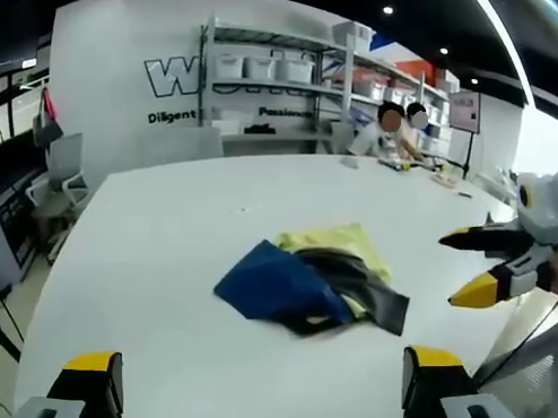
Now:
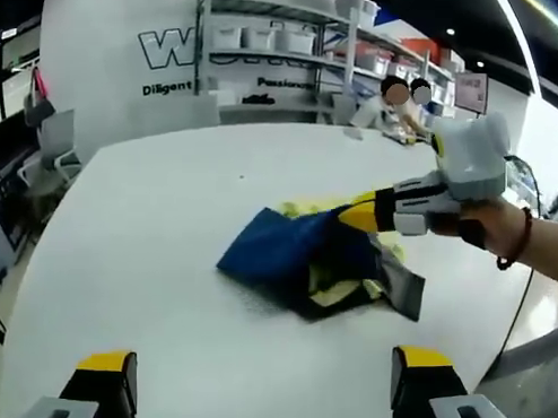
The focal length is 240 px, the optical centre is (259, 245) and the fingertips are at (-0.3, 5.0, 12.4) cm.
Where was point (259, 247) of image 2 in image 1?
[255, 274]
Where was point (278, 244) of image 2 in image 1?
[272, 272]
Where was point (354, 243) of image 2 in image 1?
[341, 269]
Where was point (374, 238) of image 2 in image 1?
[361, 264]
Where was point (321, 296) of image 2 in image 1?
[310, 316]
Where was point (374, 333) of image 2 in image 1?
[359, 348]
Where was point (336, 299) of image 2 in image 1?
[323, 318]
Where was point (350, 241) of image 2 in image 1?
[338, 267]
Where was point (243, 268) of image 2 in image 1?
[239, 292]
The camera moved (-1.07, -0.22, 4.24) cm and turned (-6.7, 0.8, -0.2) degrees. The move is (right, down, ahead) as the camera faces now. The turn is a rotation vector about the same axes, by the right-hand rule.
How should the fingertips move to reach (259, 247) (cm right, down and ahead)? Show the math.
Match in image 1: (255, 274)
Lens distortion: small
With the camera's turn undone = (255, 274) rotated by (6.7, -0.8, 0.2) degrees = (252, 246)
Shift in x = 252 - 259 = -7 px, too small to triangulate
Depth by eye: about 30.1 cm
Right of the camera = (x - centre x) * depth / focal length = (259 - 259) * 30.1 / 240 = 0.0 cm
Down from the camera = (y - centre y) * depth / focal length = (247 - 245) * 30.1 / 240 = 0.3 cm
From the fingertips = (right, down, depth) - fingertips = (0.0, 0.3, 30.1) - (-0.3, 5.0, 12.4) = (0.3, -4.7, 17.7) cm
Is that point where the fingertips would close? no
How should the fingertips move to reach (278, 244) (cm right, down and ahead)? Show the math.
Match in image 1: (272, 272)
Lens distortion: small
With the camera's turn undone = (272, 272) rotated by (6.7, -0.8, 0.2) degrees = (269, 244)
Shift in x = 269 - 278 = -9 px, too small to triangulate
Depth by eye: about 28.9 cm
Right of the camera = (x - centre x) * depth / focal length = (278 - 259) * 28.9 / 240 = 2.3 cm
Down from the camera = (y - centre y) * depth / focal length = (244 - 245) * 28.9 / 240 = -0.1 cm
From the fingertips = (right, down, depth) - fingertips = (2.3, -0.1, 28.9) - (-0.3, 5.0, 12.4) = (2.6, -5.1, 16.5) cm
Is that point where the fingertips would close? no
